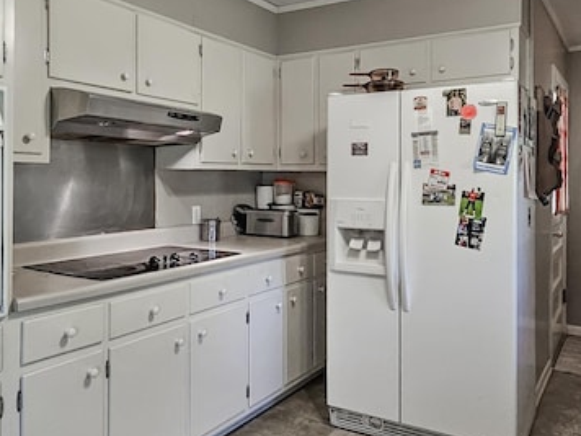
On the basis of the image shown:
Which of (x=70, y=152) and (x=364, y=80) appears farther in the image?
(x=364, y=80)

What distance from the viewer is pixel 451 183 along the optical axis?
280cm

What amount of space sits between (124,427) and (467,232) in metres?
1.75

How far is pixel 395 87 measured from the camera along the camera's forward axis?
3071mm

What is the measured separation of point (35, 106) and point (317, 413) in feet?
7.42

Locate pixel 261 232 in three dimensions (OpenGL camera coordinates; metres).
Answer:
(-0.20, -0.10, -3.87)

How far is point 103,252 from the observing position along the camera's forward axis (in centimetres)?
302

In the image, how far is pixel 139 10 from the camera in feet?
9.39

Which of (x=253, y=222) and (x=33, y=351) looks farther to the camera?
(x=253, y=222)

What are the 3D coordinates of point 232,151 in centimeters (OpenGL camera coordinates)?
(-37, 43, -364)

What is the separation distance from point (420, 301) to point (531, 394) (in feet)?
2.93

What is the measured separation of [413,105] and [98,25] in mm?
1550

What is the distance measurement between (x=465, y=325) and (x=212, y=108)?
6.06 feet

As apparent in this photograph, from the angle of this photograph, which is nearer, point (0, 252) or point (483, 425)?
point (0, 252)

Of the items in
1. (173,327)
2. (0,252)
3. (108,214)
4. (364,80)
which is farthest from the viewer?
(364,80)

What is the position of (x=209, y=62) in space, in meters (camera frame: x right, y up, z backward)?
(-0.48, 0.92, -3.38)

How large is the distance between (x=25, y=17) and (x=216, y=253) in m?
1.43

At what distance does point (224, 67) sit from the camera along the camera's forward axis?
138 inches

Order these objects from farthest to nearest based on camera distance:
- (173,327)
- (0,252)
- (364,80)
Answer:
1. (364,80)
2. (173,327)
3. (0,252)

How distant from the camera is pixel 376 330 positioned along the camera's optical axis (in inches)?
120

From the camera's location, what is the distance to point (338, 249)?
10.3 ft

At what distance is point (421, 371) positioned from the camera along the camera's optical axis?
2.95 meters

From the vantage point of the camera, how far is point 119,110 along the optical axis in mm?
2519
